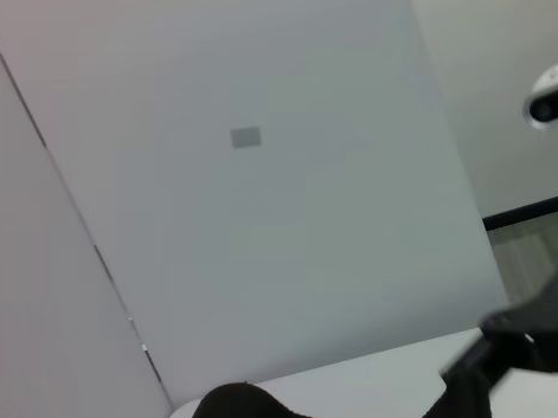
[request] If I drew a straight line from the pale wall panel @ (222, 159) to pixel (391, 64), how long would it be?
[reply] Approx. 7.8 inches.
[request] Please determine how far apart pixel (64, 403) and pixel (366, 377) are.
[reply] Approx. 11.5 inches.
[request] What's the z-distance of pixel (500, 59) from the camera?
[reply] Approx. 79.1 inches.
